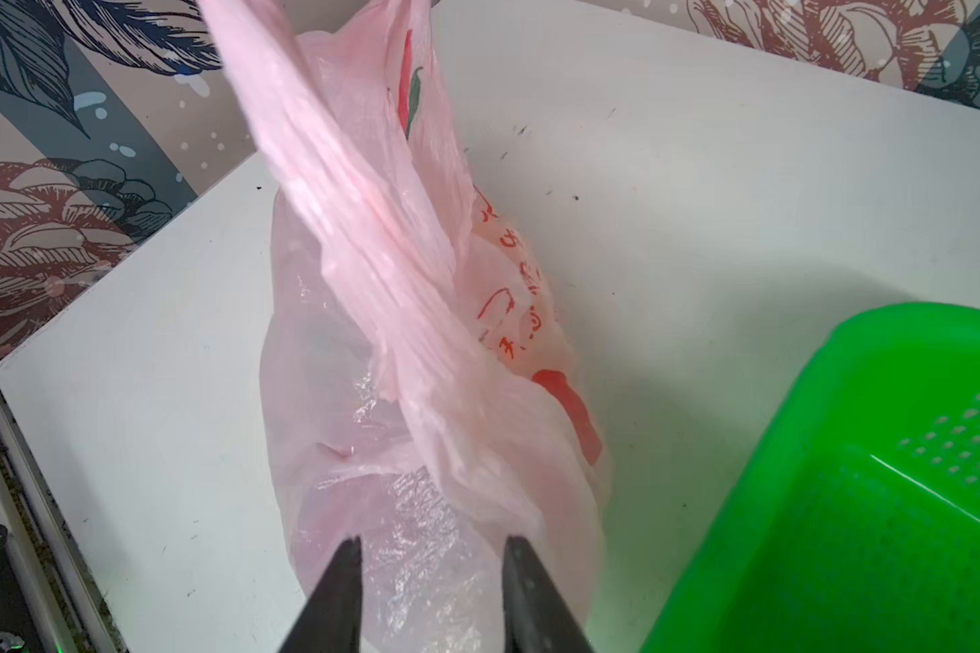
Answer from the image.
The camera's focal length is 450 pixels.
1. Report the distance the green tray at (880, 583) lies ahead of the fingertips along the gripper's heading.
9 centimetres
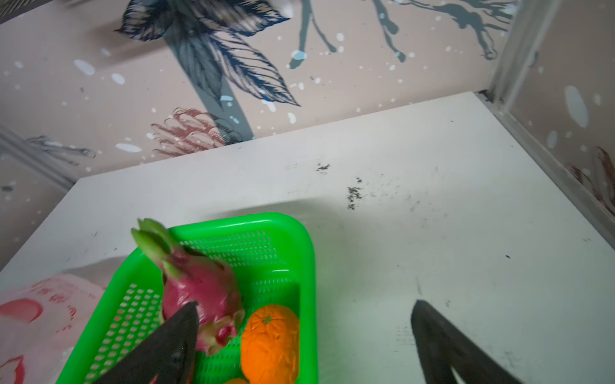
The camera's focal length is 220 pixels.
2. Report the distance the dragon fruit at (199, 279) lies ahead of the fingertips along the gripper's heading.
12 centimetres
